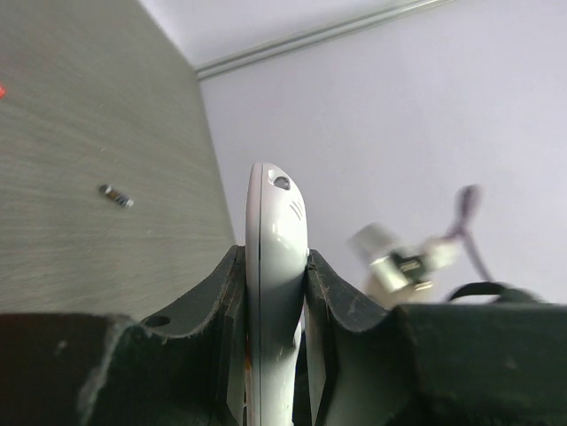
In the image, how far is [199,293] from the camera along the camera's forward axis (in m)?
0.10

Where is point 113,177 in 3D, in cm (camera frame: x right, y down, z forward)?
(-18.5, -4.1, 37.6)

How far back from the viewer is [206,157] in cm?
74.0

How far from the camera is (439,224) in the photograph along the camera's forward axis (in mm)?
773

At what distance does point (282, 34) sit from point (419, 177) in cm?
46.2

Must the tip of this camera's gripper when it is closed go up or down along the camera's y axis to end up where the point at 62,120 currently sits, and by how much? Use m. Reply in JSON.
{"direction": "up", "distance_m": 0.105}

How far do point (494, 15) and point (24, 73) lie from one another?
93.6 cm

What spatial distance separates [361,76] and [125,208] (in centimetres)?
65.2

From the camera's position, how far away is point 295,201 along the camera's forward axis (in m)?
0.11

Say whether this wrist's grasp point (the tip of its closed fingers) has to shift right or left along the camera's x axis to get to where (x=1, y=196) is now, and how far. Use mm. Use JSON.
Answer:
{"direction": "left", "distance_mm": 191}

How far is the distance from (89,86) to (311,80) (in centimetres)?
57.2

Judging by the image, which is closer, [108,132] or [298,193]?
[298,193]

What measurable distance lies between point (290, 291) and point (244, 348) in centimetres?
3.0

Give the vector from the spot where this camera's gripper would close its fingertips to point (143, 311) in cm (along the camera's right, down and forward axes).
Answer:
(-14.5, 8.3, 21.4)

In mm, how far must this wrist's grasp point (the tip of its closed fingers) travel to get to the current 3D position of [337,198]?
668

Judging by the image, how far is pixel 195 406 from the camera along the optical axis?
0.06m

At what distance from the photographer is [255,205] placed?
0.345ft

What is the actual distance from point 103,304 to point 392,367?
1.064ft

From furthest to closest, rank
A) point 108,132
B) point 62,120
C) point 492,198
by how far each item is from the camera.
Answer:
point 492,198, point 108,132, point 62,120

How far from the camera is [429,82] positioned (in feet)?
2.63

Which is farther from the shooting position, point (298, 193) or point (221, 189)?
point (221, 189)

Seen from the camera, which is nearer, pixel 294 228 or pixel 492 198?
pixel 294 228

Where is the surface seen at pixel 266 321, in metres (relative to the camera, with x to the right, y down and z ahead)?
(-0.005, 0.032, 0.105)

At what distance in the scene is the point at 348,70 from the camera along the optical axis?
827mm

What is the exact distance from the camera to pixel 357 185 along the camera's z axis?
80.0cm

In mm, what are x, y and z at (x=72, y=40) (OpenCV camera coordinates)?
(-224, -184, 363)

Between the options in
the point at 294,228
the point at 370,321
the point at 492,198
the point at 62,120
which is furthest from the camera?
the point at 492,198
